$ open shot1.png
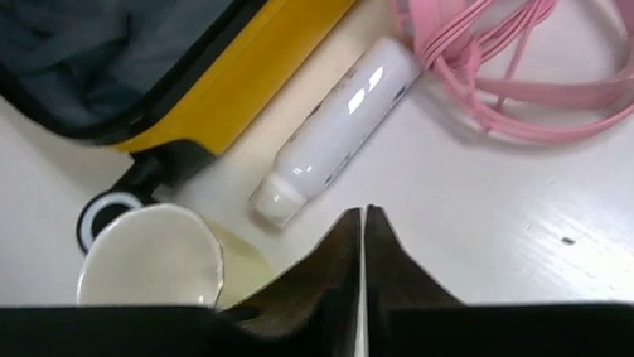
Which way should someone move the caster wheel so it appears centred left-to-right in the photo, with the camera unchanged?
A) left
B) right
B
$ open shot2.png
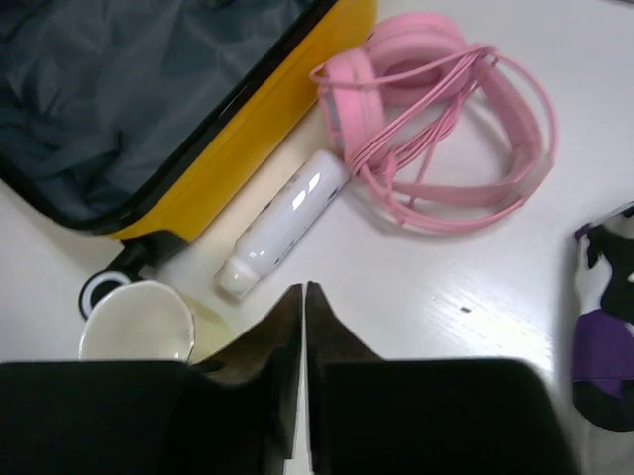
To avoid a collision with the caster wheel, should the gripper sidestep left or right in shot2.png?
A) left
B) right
B
